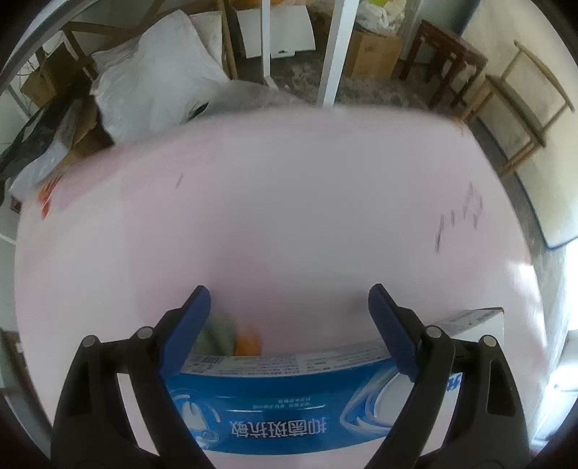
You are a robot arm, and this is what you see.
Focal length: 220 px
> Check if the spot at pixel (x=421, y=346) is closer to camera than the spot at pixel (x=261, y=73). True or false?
True.
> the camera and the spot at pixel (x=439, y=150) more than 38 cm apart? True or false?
False.
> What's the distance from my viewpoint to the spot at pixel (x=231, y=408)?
8 cm.
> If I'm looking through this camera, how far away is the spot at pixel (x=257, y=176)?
15 cm.
